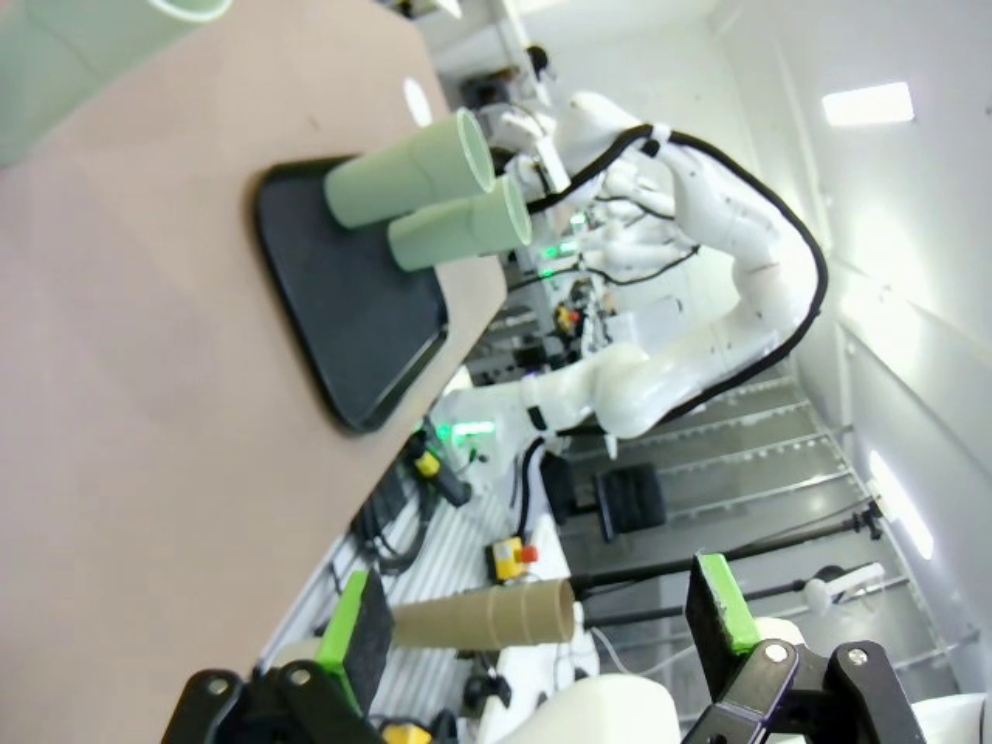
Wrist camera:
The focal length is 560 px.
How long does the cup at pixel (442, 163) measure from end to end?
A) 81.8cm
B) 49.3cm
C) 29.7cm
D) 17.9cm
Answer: D)
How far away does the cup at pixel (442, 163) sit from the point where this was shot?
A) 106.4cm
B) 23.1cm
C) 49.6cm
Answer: C)
